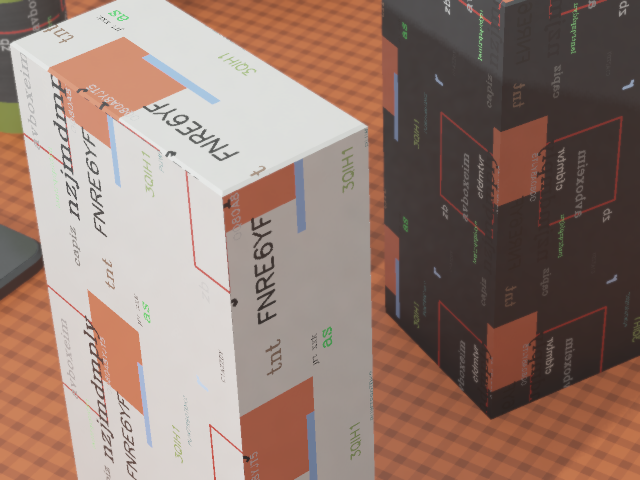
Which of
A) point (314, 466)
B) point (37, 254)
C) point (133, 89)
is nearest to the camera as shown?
point (133, 89)

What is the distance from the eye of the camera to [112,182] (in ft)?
1.398

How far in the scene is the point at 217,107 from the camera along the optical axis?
0.413 m

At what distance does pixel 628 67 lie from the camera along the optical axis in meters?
0.528

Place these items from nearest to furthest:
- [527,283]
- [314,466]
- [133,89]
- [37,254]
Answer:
1. [133,89]
2. [314,466]
3. [527,283]
4. [37,254]

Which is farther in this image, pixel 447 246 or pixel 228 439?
pixel 447 246

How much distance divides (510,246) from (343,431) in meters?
0.114

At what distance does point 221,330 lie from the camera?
41.2cm

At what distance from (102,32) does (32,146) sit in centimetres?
3.6

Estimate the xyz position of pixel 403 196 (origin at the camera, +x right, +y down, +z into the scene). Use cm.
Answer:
(2.8, -1.4, 58.6)

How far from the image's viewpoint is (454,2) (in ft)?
1.688

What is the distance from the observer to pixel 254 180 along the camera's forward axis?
0.389 meters

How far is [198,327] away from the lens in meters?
0.421

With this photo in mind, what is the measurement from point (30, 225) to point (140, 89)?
0.270 metres

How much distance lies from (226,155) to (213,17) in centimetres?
41.7

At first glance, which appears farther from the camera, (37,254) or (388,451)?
(37,254)

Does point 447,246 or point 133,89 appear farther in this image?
point 447,246

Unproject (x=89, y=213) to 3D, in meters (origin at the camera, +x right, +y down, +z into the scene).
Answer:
(-0.058, -0.007, 0.444)

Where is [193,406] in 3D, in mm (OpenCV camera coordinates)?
(-32, 41, 442)

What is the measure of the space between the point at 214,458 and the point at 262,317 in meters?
0.051

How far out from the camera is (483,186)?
535 millimetres

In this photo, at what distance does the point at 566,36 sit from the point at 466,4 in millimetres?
30

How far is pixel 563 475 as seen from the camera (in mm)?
562
